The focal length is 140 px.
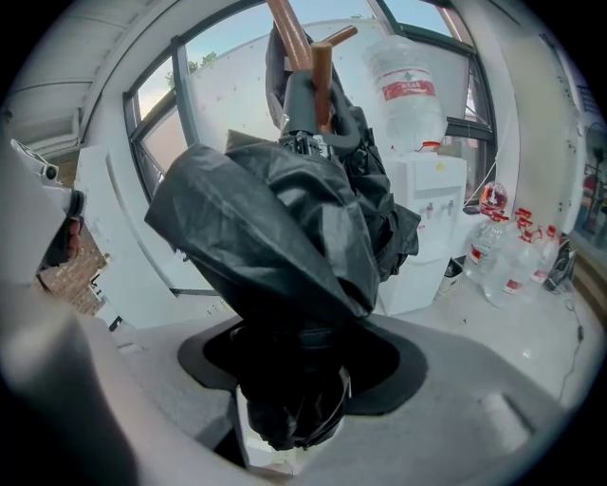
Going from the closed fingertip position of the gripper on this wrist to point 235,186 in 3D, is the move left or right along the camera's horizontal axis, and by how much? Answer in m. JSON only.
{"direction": "left", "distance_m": 0.023}

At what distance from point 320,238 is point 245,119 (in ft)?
3.979

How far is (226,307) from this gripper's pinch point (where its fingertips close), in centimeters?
73.0

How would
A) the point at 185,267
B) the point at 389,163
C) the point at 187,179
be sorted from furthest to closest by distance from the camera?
1. the point at 185,267
2. the point at 389,163
3. the point at 187,179

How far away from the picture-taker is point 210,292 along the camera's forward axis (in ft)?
3.994

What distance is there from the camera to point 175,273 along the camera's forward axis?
1.226m

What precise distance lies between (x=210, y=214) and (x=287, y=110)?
0.397 feet

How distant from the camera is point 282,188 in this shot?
75 millimetres

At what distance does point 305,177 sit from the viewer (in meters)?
0.075

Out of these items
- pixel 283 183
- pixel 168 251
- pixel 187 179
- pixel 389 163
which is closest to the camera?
pixel 187 179

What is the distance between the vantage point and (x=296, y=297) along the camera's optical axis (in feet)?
0.212

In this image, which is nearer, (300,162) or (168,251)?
(300,162)

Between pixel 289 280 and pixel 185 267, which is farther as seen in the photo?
pixel 185 267

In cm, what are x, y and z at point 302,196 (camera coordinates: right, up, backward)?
(0.1, 2.4, -7.7)

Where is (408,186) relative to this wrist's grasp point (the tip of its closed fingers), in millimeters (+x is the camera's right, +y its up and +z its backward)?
(356, 224, -279)

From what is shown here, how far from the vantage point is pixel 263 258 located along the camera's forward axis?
6.1cm

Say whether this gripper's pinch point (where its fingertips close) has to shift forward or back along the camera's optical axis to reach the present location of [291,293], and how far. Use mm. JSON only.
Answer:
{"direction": "back", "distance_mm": 43}

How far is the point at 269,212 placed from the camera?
2.52 inches

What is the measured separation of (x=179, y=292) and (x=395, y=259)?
6.595 ft

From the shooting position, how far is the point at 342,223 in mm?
79

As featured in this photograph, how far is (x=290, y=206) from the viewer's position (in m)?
0.075

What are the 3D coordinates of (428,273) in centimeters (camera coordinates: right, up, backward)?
(61.6, -16.7, -54.8)

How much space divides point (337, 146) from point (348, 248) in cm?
8.8

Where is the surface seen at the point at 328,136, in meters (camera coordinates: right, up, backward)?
(0.024, 0.088, -0.106)

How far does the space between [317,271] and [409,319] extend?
0.976 m

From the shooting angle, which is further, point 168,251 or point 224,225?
point 168,251

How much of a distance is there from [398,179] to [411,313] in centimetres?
76.9
